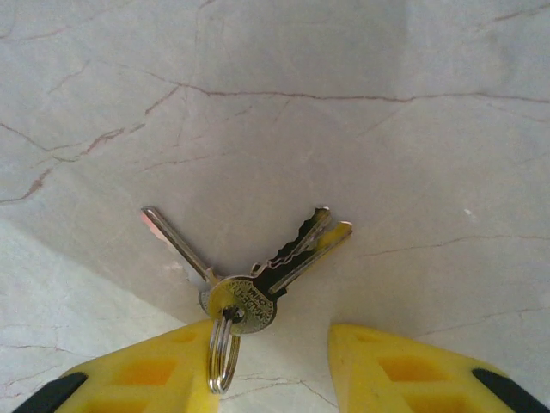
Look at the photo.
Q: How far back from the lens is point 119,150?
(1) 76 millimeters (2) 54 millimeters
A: (1)
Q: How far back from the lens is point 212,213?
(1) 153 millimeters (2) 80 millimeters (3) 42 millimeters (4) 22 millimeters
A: (2)
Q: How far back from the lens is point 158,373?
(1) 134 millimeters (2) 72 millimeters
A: (2)
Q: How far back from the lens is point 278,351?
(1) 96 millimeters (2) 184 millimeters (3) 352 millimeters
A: (1)
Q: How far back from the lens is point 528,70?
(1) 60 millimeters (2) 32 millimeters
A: (1)
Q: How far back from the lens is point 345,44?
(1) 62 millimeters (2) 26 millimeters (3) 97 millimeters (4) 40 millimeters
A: (1)
